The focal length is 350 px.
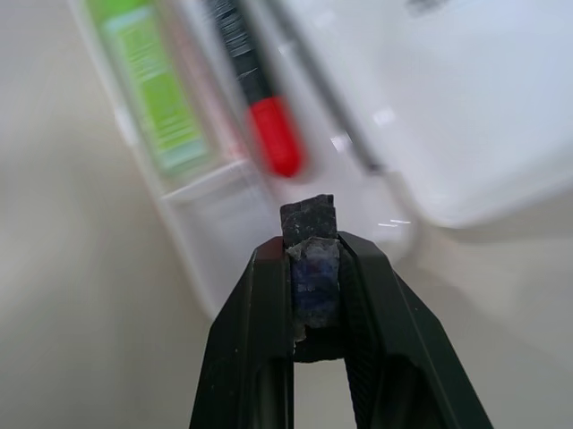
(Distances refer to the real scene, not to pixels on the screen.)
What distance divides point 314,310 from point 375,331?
17mm

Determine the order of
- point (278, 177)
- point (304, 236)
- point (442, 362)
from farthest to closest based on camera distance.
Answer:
1. point (278, 177)
2. point (304, 236)
3. point (442, 362)

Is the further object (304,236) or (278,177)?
(278,177)

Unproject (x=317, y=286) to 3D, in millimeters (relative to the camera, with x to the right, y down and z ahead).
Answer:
(8, 16, 78)

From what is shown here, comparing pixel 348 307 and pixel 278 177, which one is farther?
pixel 278 177

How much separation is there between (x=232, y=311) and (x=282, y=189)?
3.38 inches

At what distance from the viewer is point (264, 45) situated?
6.15 inches

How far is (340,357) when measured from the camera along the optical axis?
7.9cm

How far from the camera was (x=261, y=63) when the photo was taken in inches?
6.01

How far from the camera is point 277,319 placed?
0.211 ft

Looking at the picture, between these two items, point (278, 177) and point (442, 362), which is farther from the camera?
point (278, 177)

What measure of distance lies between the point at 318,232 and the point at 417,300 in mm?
28

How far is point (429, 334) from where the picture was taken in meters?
0.06

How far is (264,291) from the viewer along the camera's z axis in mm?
69

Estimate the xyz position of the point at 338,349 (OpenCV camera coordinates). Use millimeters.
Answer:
(13, 30, 78)

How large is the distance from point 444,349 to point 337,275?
0.03 m

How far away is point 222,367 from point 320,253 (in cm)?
3.3

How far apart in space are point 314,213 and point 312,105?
79mm

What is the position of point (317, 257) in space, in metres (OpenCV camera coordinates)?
(0.008, 0.010, 0.081)

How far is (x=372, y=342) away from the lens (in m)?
0.06

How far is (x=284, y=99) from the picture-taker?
152 mm

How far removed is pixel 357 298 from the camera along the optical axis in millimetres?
68

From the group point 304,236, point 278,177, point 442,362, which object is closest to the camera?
point 442,362
